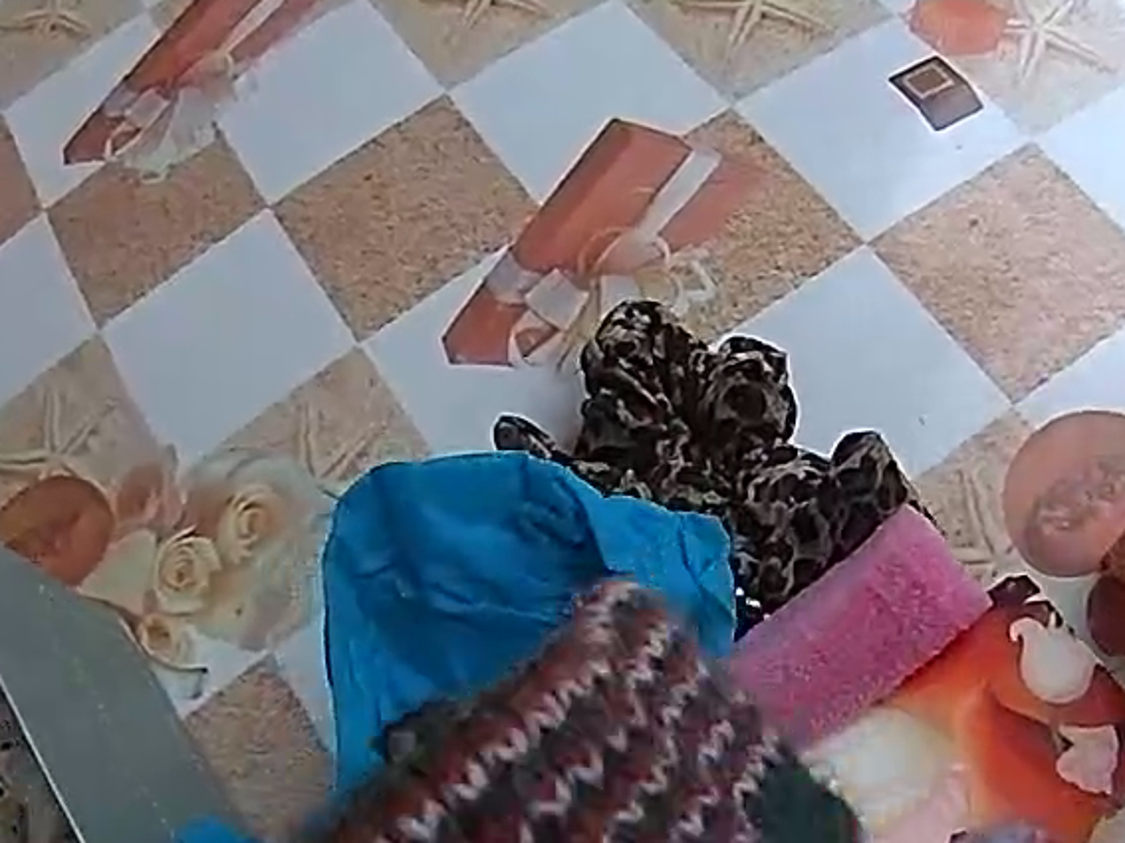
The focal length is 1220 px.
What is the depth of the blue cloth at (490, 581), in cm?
24.5
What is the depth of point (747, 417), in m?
0.293
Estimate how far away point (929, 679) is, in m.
0.235
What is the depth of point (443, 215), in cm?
34.6
